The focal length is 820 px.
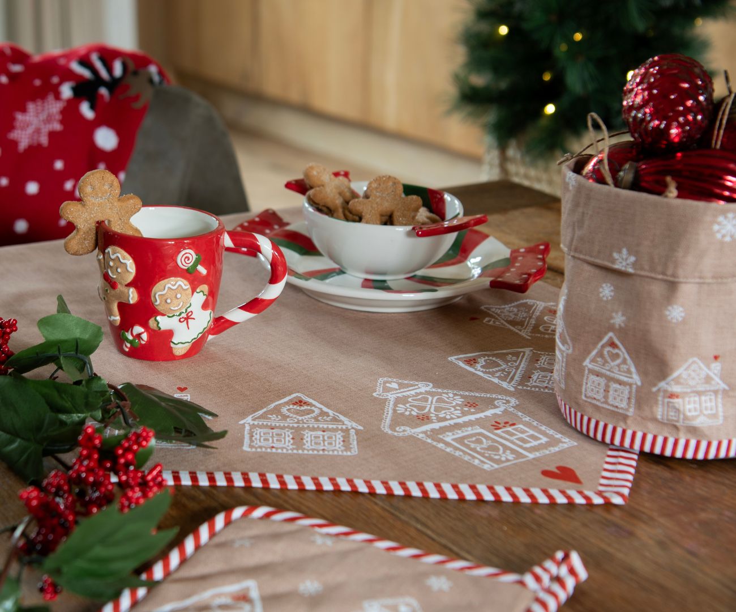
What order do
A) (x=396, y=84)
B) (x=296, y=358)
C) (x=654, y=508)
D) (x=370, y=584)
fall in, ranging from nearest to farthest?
(x=370, y=584)
(x=654, y=508)
(x=296, y=358)
(x=396, y=84)

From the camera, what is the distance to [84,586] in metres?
0.36

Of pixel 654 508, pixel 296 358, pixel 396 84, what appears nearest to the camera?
pixel 654 508

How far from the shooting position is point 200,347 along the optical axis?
66 cm

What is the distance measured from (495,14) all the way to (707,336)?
187 cm

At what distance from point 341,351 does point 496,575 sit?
0.96 ft

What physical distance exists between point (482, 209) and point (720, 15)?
1.27 meters

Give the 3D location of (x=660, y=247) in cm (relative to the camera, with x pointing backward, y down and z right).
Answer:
(-48, -3, 17)

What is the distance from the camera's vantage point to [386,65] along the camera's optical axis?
348 centimetres

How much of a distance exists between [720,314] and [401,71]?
10.1 feet

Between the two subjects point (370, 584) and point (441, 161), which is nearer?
point (370, 584)

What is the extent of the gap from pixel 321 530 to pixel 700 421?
249 mm

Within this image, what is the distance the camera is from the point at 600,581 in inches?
16.5

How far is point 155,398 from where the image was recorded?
53 cm

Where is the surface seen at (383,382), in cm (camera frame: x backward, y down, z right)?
(-62, 6, 1)

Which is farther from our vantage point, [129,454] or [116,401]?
[116,401]

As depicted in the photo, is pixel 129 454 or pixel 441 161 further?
pixel 441 161

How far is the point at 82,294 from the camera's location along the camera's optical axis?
0.76 m

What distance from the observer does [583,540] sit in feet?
1.48

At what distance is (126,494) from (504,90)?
78.7 inches

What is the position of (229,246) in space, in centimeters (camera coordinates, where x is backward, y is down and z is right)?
(-65, -5, -11)

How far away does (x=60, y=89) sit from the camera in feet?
4.43

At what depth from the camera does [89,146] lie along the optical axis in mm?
1377
